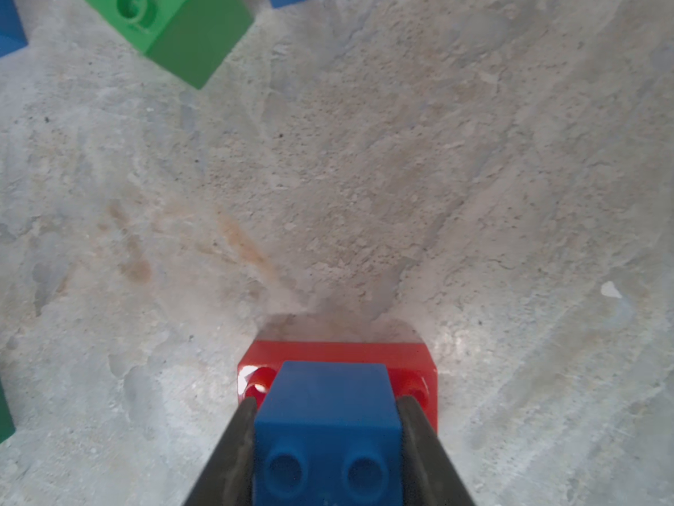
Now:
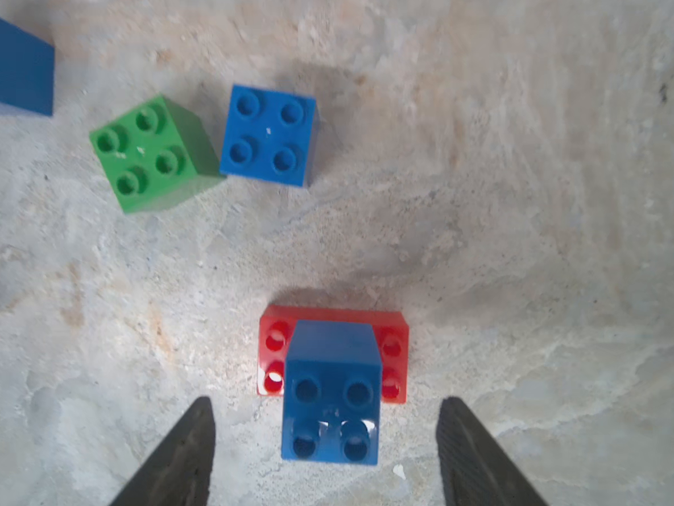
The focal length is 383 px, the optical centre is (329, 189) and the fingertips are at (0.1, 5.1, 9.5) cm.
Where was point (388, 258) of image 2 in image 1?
[492, 24]
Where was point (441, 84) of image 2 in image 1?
out of view
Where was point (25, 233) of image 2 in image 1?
[47, 195]
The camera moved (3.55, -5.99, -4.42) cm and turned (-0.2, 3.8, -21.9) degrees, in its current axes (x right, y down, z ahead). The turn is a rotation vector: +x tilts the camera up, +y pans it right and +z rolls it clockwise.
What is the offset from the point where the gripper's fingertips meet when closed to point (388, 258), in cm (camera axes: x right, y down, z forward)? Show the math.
Same point in image 1: (492, 24)
Lens distortion: small, but non-square pixels can throw off triangulation
Depth ≈ 17.9 cm
Right of the camera ≈ 2.7 cm
Down from the camera ≈ 3.0 cm
Offset = (right, down, depth) − fingertips = (2.7, 3.0, 17.9) − (0.1, 5.1, 9.5) = (2.6, -2.1, 8.4) cm
Between the fingers? no
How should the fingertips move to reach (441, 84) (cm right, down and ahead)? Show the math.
Same point in image 1: out of view, so can't triangulate
Depth ≈ 17.8 cm
Right of the camera ≈ 5.2 cm
Down from the camera ≈ -4.6 cm
Offset = (right, down, depth) − fingertips = (5.2, -4.6, 17.8) − (0.1, 5.1, 9.5) = (5.1, -9.7, 8.3) cm
Between the fingers? no
